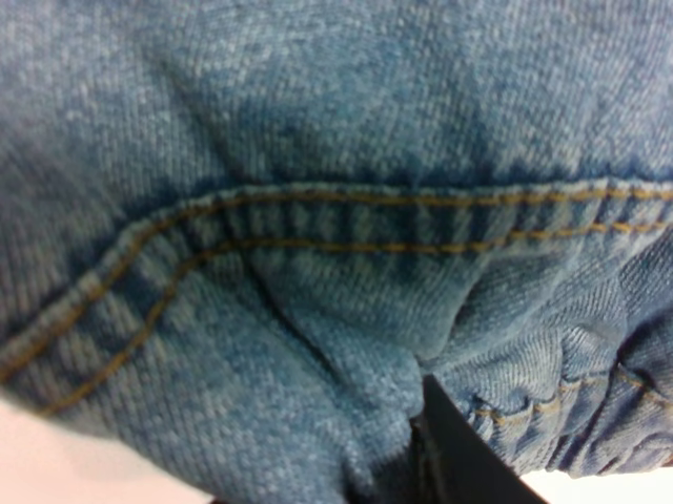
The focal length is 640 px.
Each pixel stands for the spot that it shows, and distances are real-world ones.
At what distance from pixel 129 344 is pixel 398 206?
0.041 metres

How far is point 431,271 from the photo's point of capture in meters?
0.095

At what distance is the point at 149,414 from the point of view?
0.084 m

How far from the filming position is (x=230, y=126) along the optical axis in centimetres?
8.8

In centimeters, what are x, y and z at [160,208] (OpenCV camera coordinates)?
(-2.5, -0.6, 9.0)

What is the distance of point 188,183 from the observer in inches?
3.56

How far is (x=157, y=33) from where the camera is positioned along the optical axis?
85 mm

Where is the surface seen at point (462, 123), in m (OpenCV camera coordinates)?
(0.017, -0.018, 0.089)

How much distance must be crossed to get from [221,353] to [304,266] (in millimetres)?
17

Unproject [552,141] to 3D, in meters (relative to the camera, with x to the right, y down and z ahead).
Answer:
(0.030, -0.016, 0.091)

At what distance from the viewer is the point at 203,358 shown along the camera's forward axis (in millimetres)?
86

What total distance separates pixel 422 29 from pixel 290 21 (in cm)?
1.8

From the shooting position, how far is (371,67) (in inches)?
3.49

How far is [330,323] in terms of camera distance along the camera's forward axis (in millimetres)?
93

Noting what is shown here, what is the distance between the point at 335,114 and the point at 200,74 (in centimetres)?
1.9

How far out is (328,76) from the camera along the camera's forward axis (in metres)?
0.087
